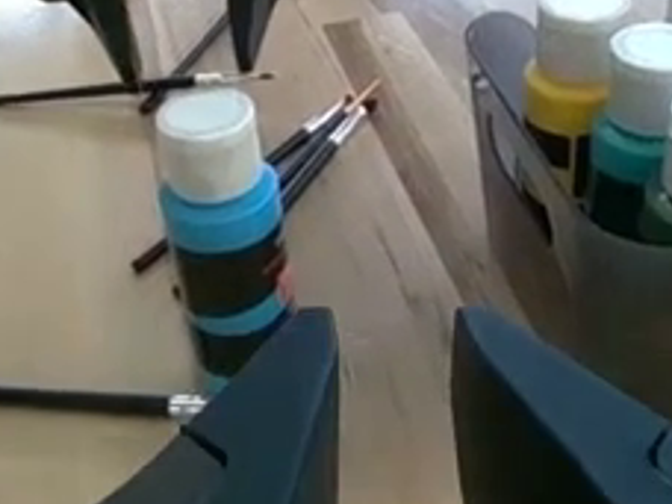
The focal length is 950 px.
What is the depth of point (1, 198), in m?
0.407
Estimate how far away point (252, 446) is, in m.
0.070
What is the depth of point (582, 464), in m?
0.067
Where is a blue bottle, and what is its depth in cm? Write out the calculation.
Location: (222, 210)
Endpoints: (172, 247), (282, 225)
Span in the image = √((282 − 172)² + (247 − 225)²) = 112 px
Real span ≈ 3.1 cm
Depth = focal length × real span / span in the image = 950 × 3.1 / 112 = 26.3 cm
